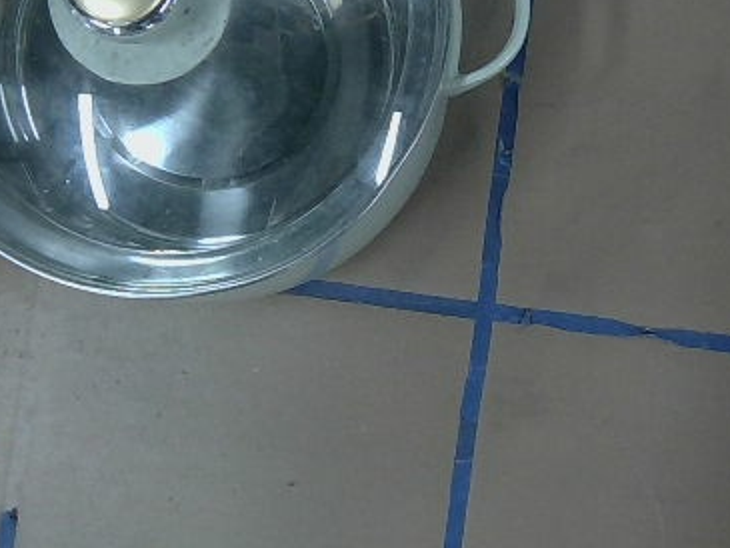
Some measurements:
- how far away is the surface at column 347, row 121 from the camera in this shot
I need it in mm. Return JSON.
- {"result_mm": 473}
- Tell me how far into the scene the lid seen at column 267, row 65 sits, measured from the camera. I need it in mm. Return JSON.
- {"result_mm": 481}
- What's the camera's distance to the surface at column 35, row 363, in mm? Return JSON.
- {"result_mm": 532}
